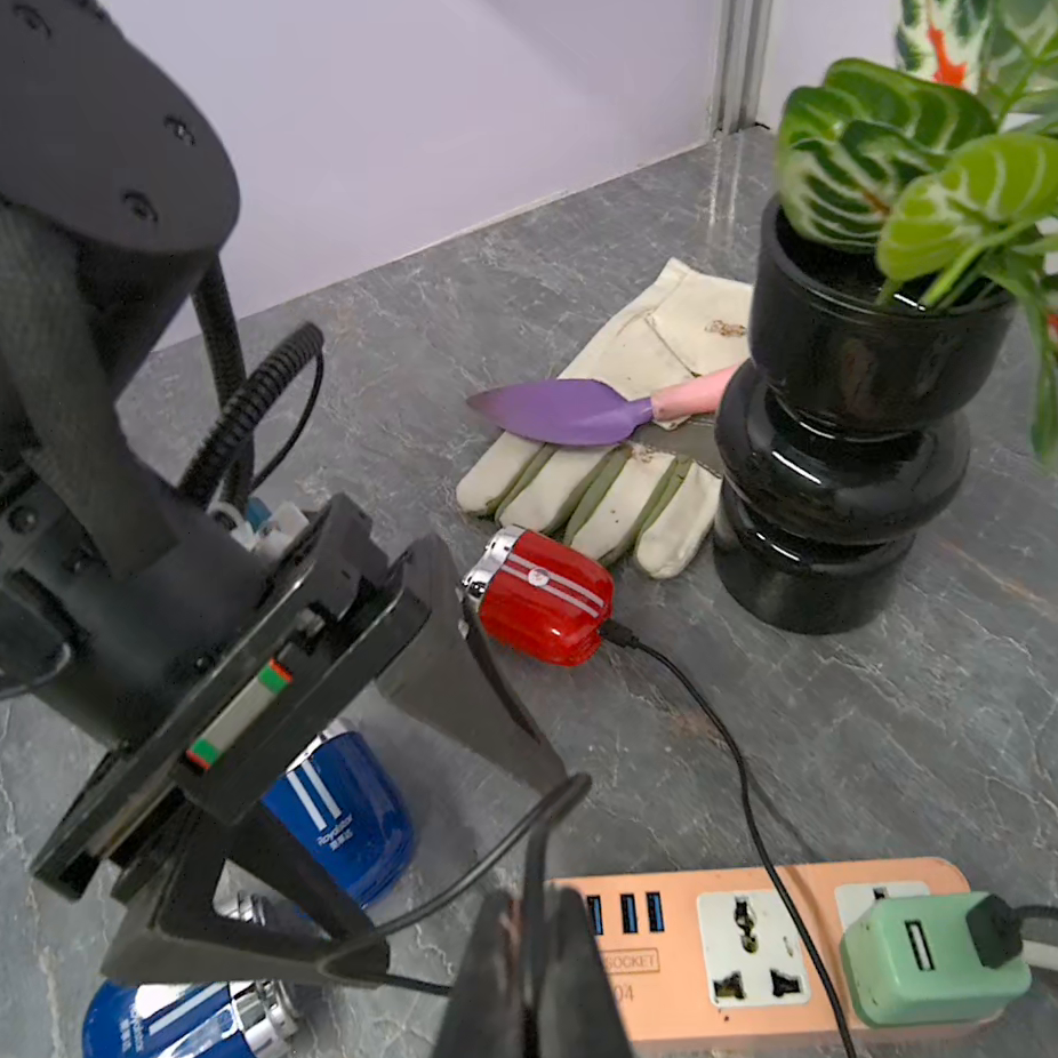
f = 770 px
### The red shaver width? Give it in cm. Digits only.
6.7

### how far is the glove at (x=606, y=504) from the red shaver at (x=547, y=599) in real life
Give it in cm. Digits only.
8.5

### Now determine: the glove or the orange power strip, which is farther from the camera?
glove

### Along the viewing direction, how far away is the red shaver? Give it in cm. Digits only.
36.3

